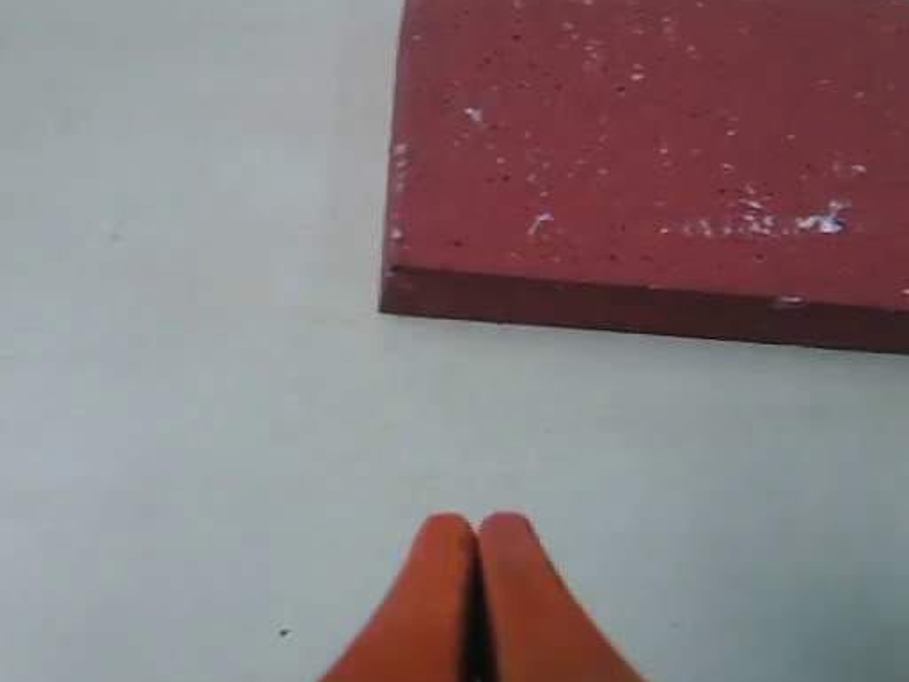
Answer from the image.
the lone brick located at <718, 151> relative to the jaws, all three axes please
[meters] Right: 0.080 metres / up: 0.033 metres / forward: 0.188 metres
